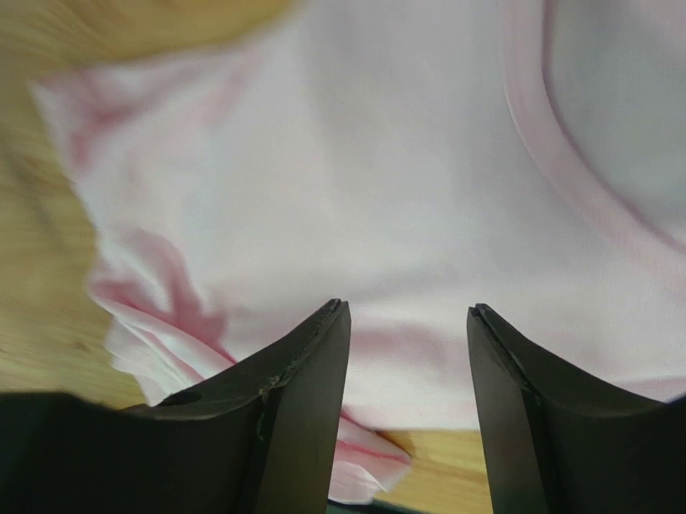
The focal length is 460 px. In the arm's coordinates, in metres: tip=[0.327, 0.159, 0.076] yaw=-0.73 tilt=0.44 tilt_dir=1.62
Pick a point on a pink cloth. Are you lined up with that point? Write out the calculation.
Pink cloth: at (348, 158)
Going straight down, the gripper lands at: (454, 216)
Error right in the image ~ -0.049 m
Error up in the image ~ 0.022 m
Image right, in the arm's axes = (cos(yaw), sin(yaw)) = (cos(-0.73), sin(-0.73)) = (0.745, -0.667)
Image up, in the arm's axes = (-sin(yaw), cos(yaw)) = (0.667, 0.745)
Move = error right * image right + error up * image up = -0.049 * (0.745, -0.667) + 0.022 * (0.667, 0.745) = (-0.022, 0.049) m
Goal = tip + move = (0.327, 0.159) + (-0.022, 0.049) = (0.305, 0.208) m
Length of the move = sqrt((-0.022)**2 + 0.049**2) = 0.054 m
Lined up (within 0.02 m)? 0.054 >= 0.02, so no
